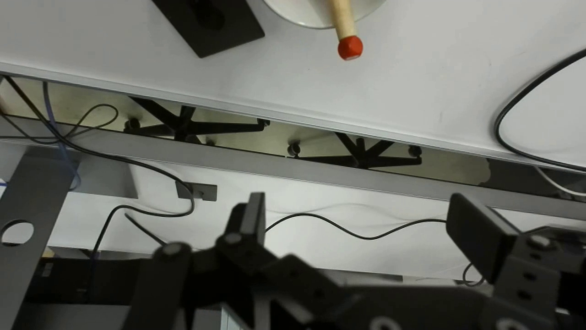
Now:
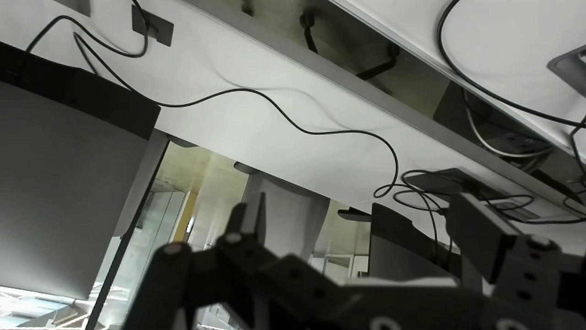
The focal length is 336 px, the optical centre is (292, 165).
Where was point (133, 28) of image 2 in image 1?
[179, 196]
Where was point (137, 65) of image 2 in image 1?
[184, 221]
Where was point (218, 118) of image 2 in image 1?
[272, 240]
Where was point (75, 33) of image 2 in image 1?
[126, 214]
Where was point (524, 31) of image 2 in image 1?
out of view
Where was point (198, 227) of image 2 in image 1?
hidden
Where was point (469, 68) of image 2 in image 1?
[537, 148]
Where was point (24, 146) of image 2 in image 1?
out of view
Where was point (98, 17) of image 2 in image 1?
[145, 196]
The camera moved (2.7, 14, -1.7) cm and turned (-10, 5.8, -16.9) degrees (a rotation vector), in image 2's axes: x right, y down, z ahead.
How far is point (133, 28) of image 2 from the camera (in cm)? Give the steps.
Match in image 1: (179, 196)
Lens distortion: small
Corrected for the turn = (179, 196) rotated by (10, -5.8, 16.9) degrees = (143, 97)
Parallax in y = 97 − 28 = 69 px
Pixels from centre = 97 − 165 = -68 px
Depth = (focal length × move down − pixels from centre × move ahead) ÷ parallax = (336 × 14 − (-68) × (-1.7)) ÷ 69 = (4704 − 115.6) ÷ 69 = 4588.4 ÷ 69 = 66.5 cm
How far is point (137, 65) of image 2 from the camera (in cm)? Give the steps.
Match in image 1: (184, 221)
Lens distortion: small
Corrected for the turn = (184, 221) rotated by (10, -5.8, 16.9) degrees = (143, 124)
Parallax in y = 124 − 65 = 59 px
Pixels from centre = 124 − 165 = -41 px
Depth = (focal length × move down − pixels from centre × move ahead) ÷ parallax = (336 × 14 − (-41) × (-1.7)) ÷ 59 = (4704 − 69.7) ÷ 59 = 4634.3 ÷ 59 = 78.5 cm
